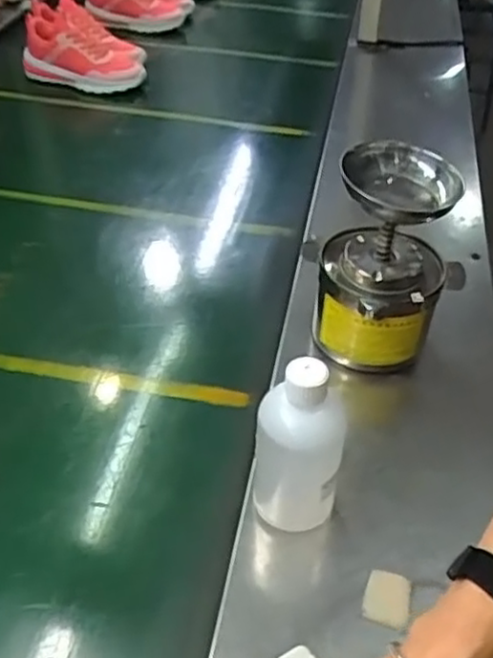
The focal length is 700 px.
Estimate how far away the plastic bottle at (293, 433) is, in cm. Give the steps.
Opposite edges: (307, 356), (292, 532)
Actual size ~ 15.6 cm
Size in the image = sqrt((307 - 292)**2 + (532 - 356)**2) = 177 px
Distance from the camera = focal length * actual size / size in the image = 700 * 15.6 / 177 = 61.7 cm
